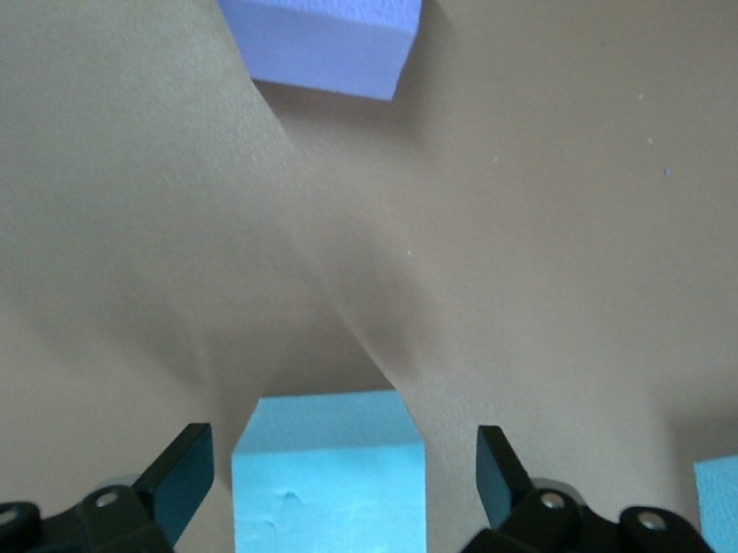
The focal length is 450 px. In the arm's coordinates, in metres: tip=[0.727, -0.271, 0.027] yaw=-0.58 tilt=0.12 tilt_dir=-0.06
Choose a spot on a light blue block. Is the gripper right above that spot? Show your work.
Light blue block: pixel (329, 472)
Where the gripper would land: (344, 450)
Gap right in the picture ≈ -0.006 m
Gap up in the picture ≈ 0.005 m (measured in the arm's xy plane; from this camera angle, the point appears below the landing spot)
Picture right, in the arm's axes = (cos(yaw), sin(yaw)) = (cos(-0.58), sin(-0.58)) = (0.836, -0.548)
Picture up, in the arm's axes = (-sin(yaw), cos(yaw)) = (0.548, 0.836)
Move = gap right × picture right + gap up × picture up = -0.006 × (0.836, -0.548) + 0.005 × (0.548, 0.836) = (-0.002, 0.007) m
New position = tip + move = (0.727, -0.271) + (-0.002, 0.007) = (0.725, -0.264) m
Length of the move = √((-0.002)² + 0.007²) = 0.007 m
Lined up (within 0.02 m)? 0.007 < 0.02, so yes
